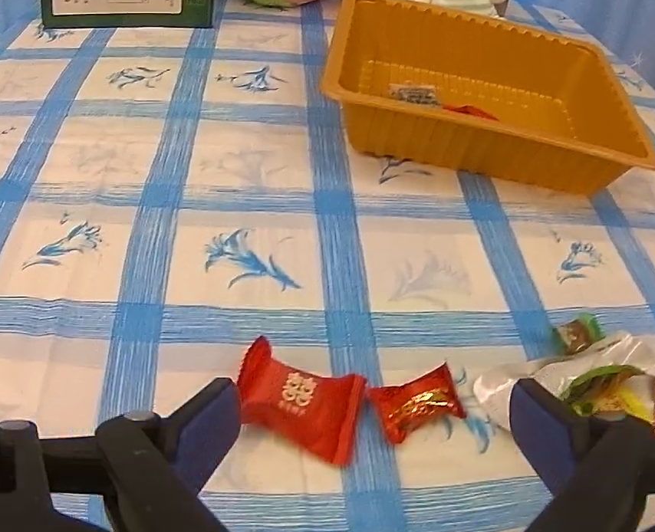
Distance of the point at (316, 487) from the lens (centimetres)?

25.4

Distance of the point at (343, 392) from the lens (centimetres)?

27.2

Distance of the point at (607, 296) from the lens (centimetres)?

36.4

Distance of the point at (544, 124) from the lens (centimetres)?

51.2

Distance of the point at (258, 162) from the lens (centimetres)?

42.2

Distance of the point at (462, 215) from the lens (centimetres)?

40.8

